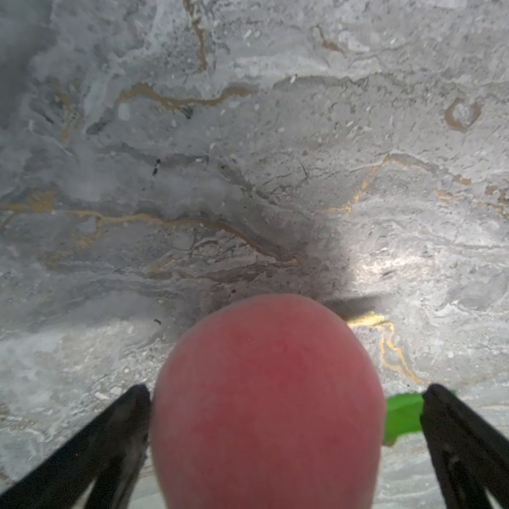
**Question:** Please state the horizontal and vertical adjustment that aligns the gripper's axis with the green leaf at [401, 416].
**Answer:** 6.1 centimetres right; 6.0 centimetres down

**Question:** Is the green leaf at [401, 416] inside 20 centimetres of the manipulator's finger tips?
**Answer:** Yes

